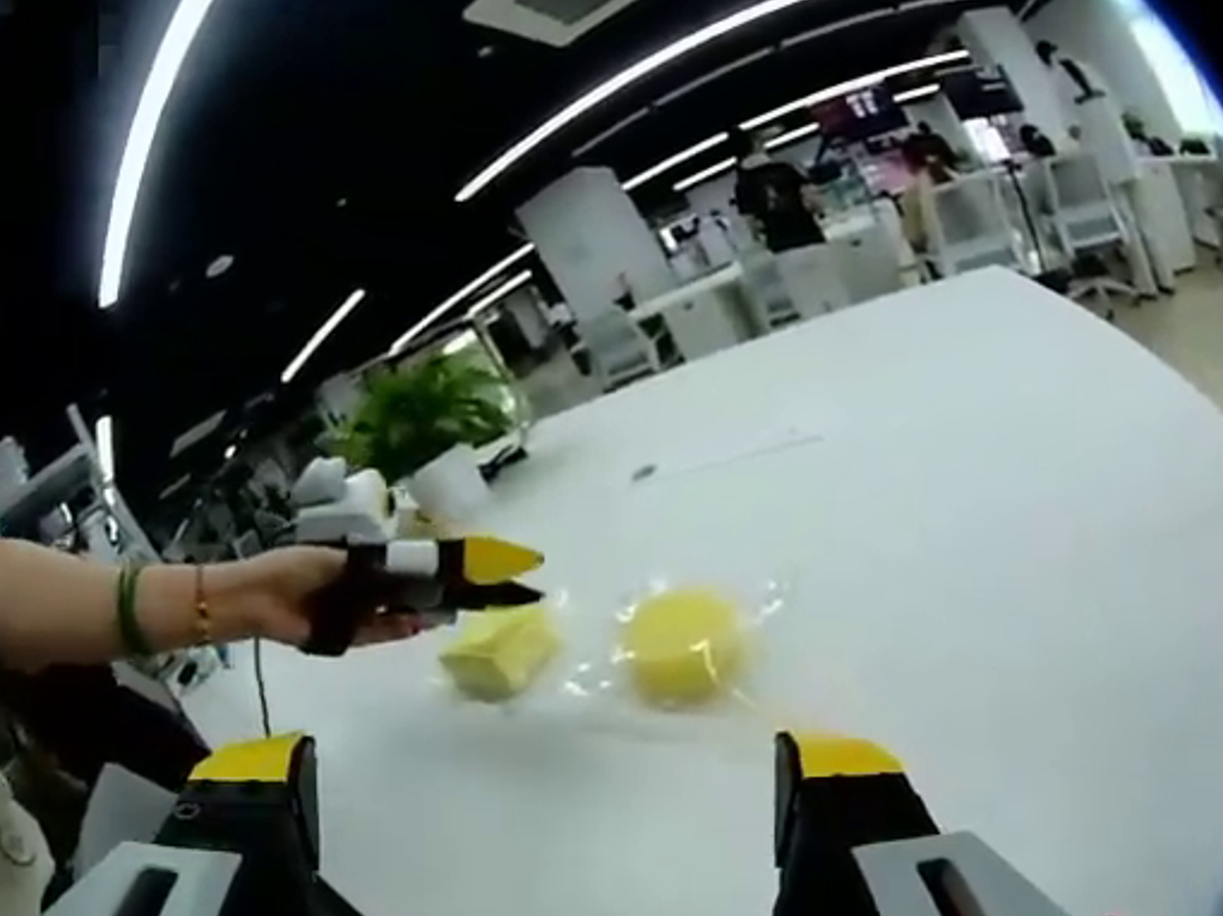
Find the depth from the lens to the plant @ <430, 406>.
89.8 cm
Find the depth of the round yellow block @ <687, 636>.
29.7 cm
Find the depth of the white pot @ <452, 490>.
94.6 cm
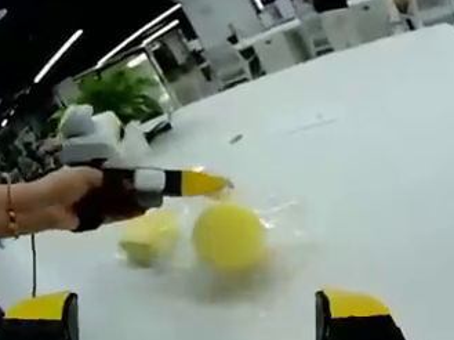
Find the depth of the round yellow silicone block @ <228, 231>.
30.9 cm
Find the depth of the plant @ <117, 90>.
89.6 cm
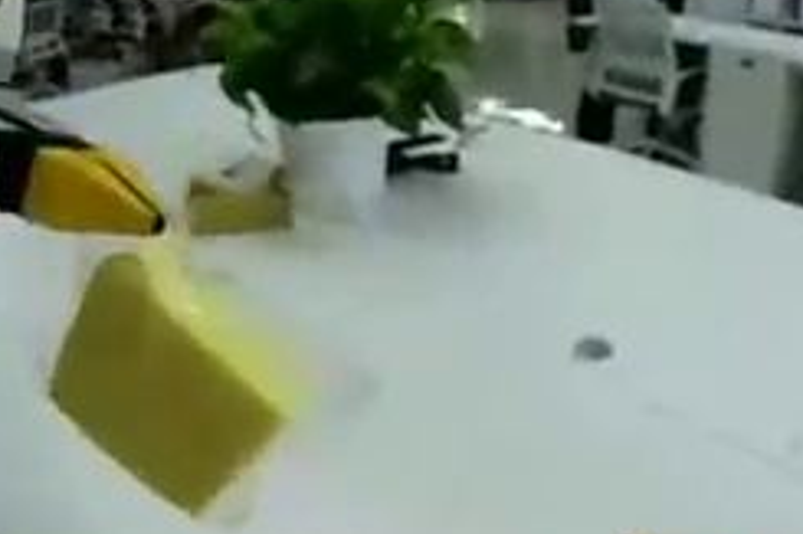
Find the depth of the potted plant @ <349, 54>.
80.7 cm
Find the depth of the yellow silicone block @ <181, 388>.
24.1 cm
